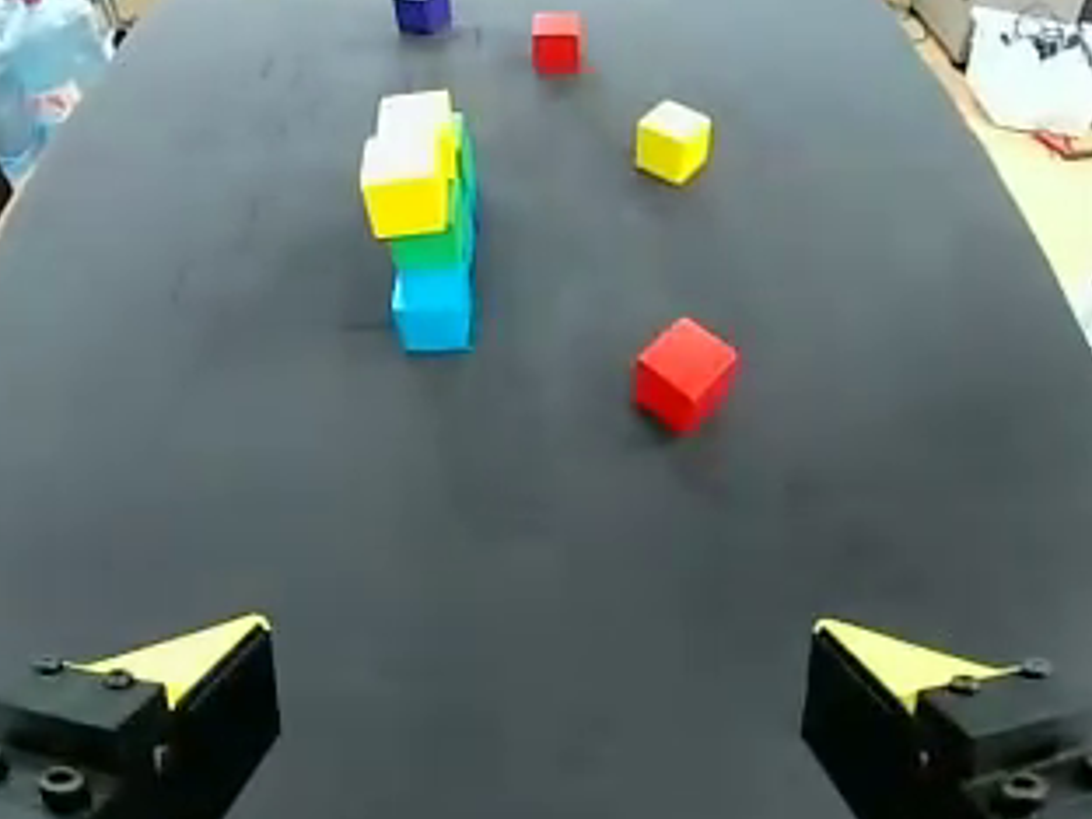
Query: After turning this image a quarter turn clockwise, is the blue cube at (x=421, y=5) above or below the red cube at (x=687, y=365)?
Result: above
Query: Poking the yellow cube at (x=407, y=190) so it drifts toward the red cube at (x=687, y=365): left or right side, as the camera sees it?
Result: left
